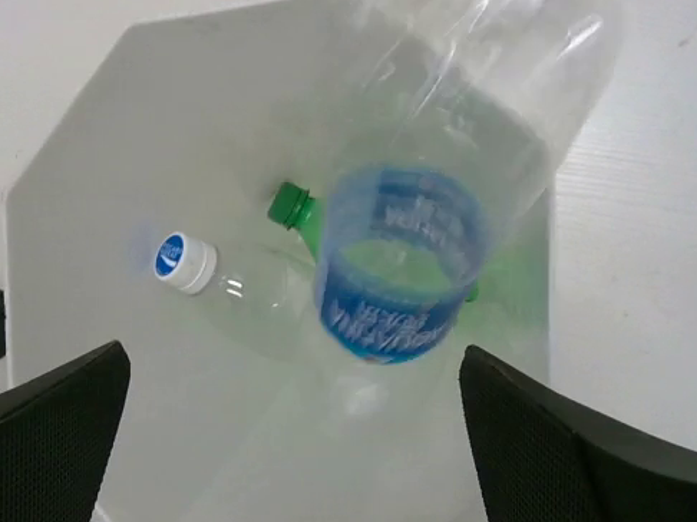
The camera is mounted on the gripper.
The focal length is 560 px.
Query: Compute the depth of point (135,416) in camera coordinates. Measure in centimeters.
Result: 24.8cm.
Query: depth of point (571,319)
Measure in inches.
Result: 17.5in.
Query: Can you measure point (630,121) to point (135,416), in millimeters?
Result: 404mm.
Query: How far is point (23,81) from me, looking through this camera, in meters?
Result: 0.554m.
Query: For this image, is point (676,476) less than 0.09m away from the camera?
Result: Yes.
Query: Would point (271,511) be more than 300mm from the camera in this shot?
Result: No.
